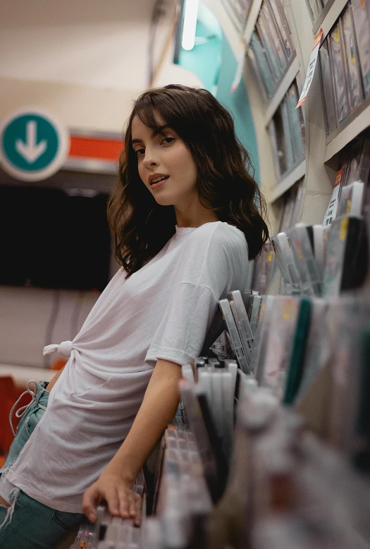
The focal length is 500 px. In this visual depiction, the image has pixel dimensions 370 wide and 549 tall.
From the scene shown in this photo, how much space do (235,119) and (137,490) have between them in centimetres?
235

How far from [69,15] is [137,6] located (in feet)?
1.72

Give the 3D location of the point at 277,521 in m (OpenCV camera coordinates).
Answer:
(0.08, 0.21, 0.42)

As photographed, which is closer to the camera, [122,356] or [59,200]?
[122,356]

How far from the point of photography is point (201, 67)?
3.11 metres

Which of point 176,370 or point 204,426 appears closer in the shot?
point 204,426

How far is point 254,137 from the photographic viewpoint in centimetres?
268

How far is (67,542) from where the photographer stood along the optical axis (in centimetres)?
111

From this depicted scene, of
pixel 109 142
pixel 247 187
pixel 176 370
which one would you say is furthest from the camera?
pixel 109 142

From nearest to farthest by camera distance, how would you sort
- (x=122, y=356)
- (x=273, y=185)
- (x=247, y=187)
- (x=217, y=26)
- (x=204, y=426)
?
(x=204, y=426)
(x=122, y=356)
(x=247, y=187)
(x=273, y=185)
(x=217, y=26)

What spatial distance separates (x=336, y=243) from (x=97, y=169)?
3376 millimetres

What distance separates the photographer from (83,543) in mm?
949

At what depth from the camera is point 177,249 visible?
115cm

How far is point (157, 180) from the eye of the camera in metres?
1.23

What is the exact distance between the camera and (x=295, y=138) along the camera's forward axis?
212cm

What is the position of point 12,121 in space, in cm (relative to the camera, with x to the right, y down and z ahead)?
(-123, -108, 359)

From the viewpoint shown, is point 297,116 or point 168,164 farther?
point 297,116

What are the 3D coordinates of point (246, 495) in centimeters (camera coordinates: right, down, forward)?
(6, 20, 46)

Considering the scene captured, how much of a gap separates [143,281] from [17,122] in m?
2.90

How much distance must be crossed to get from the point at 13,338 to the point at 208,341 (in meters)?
3.16

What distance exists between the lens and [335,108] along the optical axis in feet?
4.17

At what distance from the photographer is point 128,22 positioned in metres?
3.88

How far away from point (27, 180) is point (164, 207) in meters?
2.69
